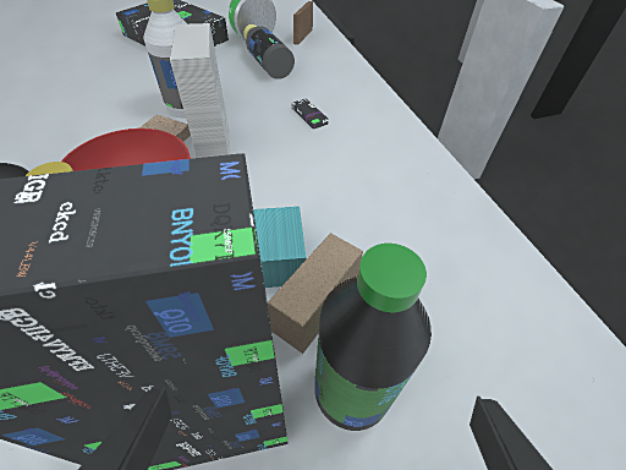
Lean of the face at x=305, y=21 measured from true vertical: 0 degrees
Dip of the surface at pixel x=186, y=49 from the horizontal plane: 0 degrees
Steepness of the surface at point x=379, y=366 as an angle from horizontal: 62 degrees
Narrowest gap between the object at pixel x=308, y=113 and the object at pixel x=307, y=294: 9.4 in
